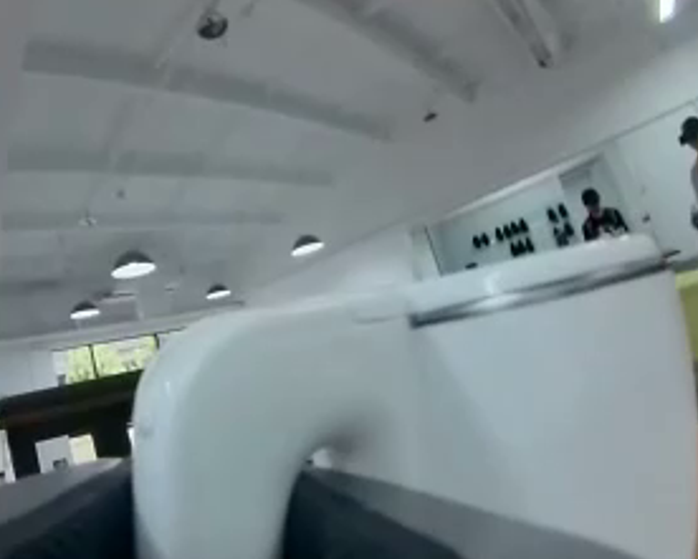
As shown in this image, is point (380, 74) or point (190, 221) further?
point (190, 221)

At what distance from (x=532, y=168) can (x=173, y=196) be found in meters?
5.508

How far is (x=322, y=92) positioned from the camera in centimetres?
466.5

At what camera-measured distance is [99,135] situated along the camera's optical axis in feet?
11.745

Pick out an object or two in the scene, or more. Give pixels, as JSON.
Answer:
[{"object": "pale handle", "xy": [208, 484]}]

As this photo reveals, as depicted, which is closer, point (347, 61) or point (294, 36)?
point (294, 36)

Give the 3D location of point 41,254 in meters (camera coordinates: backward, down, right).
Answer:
(-4.925, -0.423, -5.047)

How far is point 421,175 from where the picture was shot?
6634mm

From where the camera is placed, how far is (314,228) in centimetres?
751.2

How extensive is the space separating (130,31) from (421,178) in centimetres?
511.1

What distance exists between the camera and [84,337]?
6.057 meters

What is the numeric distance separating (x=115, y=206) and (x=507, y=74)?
20.761ft

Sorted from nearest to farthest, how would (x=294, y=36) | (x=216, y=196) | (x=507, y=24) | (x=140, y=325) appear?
(x=294, y=36), (x=507, y=24), (x=216, y=196), (x=140, y=325)

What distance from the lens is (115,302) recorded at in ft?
21.357

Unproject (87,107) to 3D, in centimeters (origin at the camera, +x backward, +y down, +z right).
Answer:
(-306.2, -184.3, -258.7)

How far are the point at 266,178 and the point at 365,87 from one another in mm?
2116

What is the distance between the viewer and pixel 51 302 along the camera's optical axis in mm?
5968

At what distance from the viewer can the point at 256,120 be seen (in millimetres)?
4627
